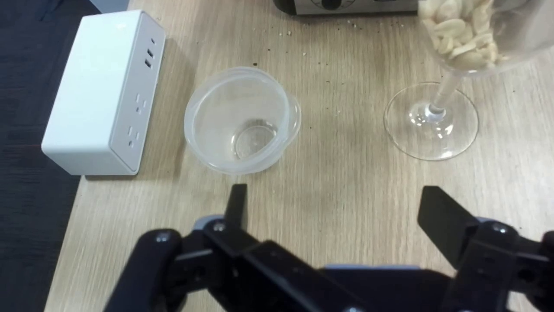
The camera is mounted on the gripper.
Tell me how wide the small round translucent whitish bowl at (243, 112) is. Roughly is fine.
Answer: Approximately 9 cm.
